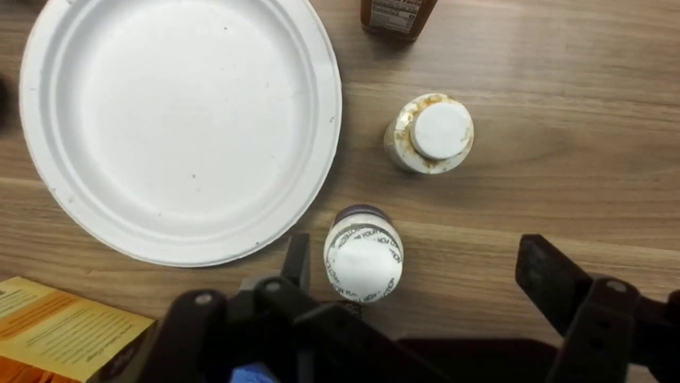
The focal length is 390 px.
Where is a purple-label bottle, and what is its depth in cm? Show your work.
Location: (364, 261)
Edges: (323, 254), (403, 254)
Apparent size = 403 - 323 = 80 px
Real size ≈ 4.1 cm
Distance from the camera = focal length × real size / apparent size = 390 × 4.1 / 80 = 20.0 cm
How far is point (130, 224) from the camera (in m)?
0.273
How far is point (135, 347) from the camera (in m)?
0.268
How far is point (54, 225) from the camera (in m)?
0.289
